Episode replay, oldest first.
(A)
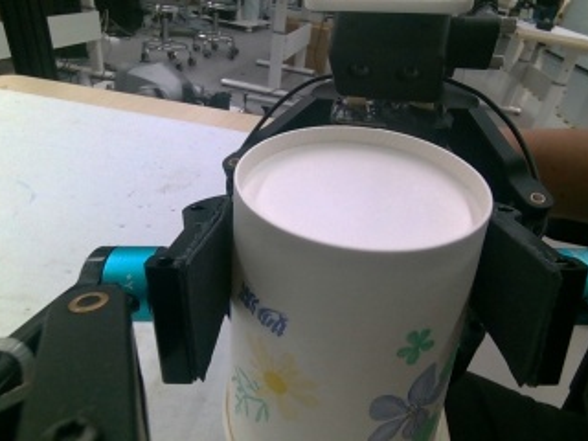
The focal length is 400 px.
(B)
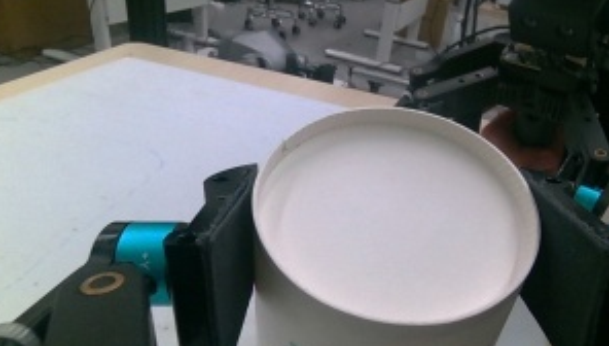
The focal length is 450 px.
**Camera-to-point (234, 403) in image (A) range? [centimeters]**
11 cm

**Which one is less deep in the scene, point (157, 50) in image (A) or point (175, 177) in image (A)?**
Point (175, 177) in image (A)

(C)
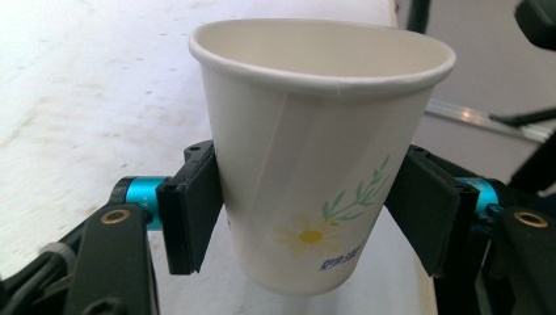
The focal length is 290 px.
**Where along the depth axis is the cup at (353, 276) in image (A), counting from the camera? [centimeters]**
7 cm

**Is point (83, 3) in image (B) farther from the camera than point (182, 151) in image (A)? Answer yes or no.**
Yes

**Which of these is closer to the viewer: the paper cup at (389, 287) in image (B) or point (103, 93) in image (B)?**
The paper cup at (389, 287) in image (B)

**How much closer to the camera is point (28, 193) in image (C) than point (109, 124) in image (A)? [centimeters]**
31 cm

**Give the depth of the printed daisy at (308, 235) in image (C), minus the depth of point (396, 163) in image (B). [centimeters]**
-2 cm

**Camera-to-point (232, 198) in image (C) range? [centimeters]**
9 cm

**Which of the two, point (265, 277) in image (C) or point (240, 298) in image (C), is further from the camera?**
Point (240, 298) in image (C)

